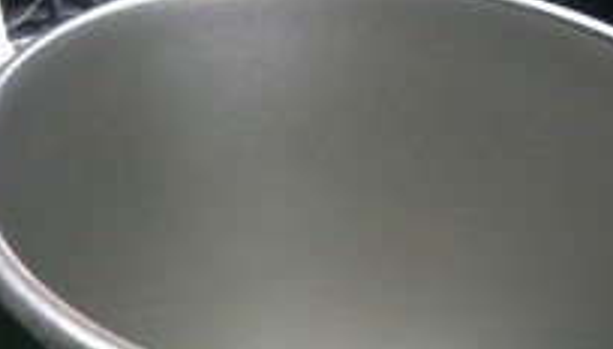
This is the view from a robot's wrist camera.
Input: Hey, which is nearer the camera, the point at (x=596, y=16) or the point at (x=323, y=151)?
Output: The point at (x=323, y=151).
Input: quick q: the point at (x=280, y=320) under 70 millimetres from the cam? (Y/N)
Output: N.
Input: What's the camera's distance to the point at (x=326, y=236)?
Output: About 125 millimetres.
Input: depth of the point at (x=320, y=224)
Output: About 124 millimetres.
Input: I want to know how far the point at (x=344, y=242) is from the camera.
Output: About 125 millimetres.
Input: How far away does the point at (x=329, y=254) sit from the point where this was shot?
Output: About 126 millimetres.
